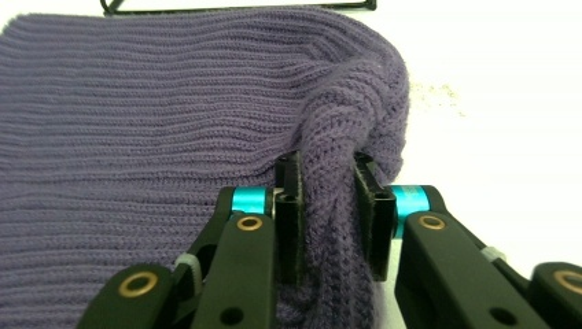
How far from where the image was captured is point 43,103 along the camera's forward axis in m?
0.15

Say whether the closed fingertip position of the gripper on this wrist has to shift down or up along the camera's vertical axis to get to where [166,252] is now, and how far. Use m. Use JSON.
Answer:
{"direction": "down", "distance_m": 0.021}

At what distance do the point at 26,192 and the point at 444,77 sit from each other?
18.8cm

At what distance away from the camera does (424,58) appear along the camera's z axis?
0.16 meters

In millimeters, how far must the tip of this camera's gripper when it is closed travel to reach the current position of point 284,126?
25

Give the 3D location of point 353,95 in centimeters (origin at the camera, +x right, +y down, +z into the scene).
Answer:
(2.1, -2.3, 9.8)

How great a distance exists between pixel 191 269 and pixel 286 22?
13.5 cm

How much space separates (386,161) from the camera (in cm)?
10.2

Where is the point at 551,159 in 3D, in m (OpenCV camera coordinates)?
(0.104, -0.002, 0.119)

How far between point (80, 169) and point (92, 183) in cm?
1.1

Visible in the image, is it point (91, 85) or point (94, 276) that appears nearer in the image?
point (94, 276)

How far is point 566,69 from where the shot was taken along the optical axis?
14.2cm

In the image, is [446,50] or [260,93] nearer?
[260,93]

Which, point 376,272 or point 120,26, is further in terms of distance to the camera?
point 120,26

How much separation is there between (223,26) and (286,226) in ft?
0.44

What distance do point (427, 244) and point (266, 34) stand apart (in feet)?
0.45

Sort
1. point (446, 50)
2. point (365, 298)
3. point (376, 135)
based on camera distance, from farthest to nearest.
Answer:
point (446, 50)
point (376, 135)
point (365, 298)

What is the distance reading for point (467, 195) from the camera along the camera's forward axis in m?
0.12

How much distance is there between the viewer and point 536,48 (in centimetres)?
15.2

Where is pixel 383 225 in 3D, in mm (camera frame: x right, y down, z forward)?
(23, 16, 75)

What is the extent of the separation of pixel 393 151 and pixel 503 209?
49 mm

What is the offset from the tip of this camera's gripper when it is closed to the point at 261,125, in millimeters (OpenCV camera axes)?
(-21, -22, 9)

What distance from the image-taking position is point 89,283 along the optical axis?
89 mm

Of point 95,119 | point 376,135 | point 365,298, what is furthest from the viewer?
point 95,119

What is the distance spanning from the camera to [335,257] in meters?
0.08

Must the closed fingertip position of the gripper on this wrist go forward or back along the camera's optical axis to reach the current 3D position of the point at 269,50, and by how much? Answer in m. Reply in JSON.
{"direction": "forward", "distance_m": 0.046}

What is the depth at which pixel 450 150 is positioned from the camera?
127 millimetres
